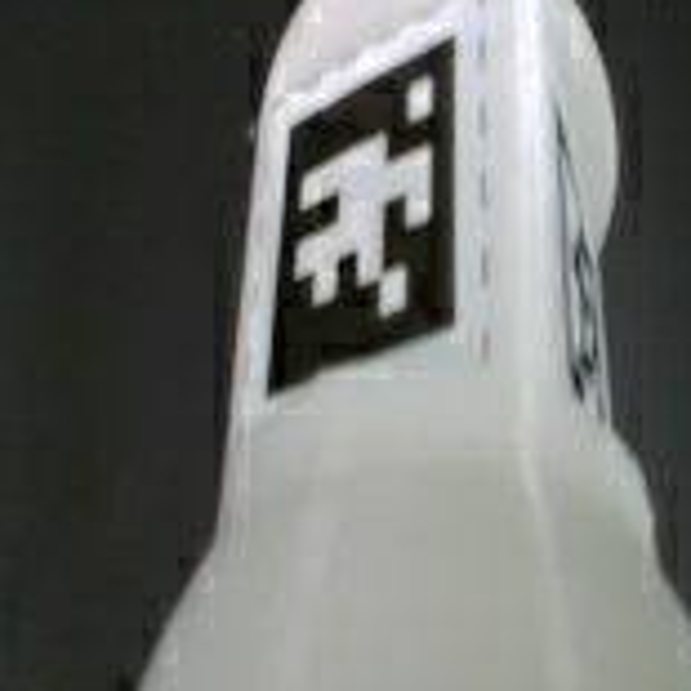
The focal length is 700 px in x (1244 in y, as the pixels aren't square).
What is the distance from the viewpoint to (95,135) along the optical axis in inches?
8.90

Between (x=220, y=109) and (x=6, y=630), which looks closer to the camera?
(x=6, y=630)

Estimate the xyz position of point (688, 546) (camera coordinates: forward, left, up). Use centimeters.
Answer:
(23.1, -11.4, -3.8)

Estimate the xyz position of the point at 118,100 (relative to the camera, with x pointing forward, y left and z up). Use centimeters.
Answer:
(22.8, 7.2, 4.4)

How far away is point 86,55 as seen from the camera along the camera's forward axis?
22.9 centimetres

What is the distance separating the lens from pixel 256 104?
23.3 centimetres

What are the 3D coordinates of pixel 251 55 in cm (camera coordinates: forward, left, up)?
(23.5, 3.1, 5.4)

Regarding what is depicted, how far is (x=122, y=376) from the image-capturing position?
218mm

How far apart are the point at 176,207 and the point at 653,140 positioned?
165 millimetres

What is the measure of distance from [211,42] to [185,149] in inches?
0.89

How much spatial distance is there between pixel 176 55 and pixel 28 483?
0.09 m

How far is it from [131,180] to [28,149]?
3.1 cm

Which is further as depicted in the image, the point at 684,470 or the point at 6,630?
the point at 684,470

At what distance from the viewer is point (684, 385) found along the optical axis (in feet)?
0.78

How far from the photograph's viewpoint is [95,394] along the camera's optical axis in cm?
21.6

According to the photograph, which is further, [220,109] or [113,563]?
[220,109]

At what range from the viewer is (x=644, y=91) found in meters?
0.25

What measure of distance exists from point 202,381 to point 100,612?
0.05 meters

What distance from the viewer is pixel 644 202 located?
24.5 centimetres

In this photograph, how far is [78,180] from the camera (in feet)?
0.73

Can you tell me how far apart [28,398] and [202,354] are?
0.05m
